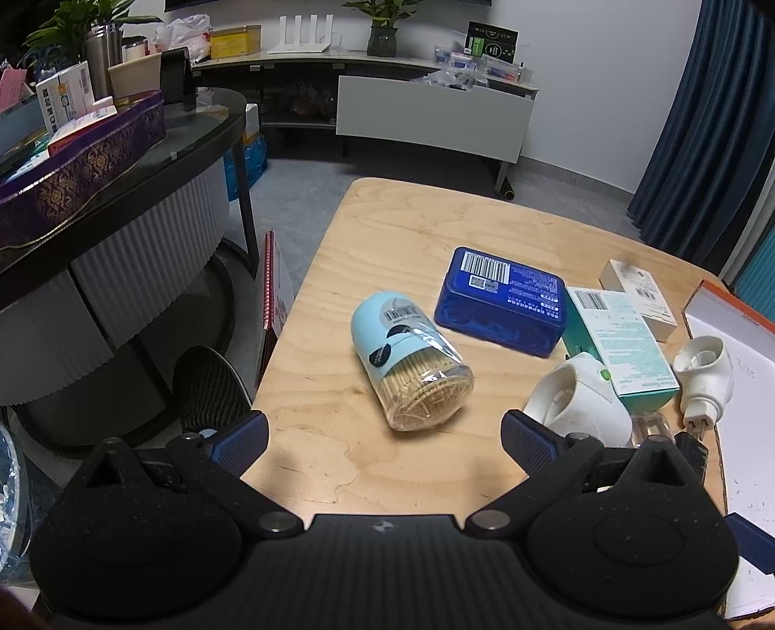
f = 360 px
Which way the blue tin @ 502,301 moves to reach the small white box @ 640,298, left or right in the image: right.
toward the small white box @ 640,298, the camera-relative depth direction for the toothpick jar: farther
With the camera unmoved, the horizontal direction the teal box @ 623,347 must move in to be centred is left.
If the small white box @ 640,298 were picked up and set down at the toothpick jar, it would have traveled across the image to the left.
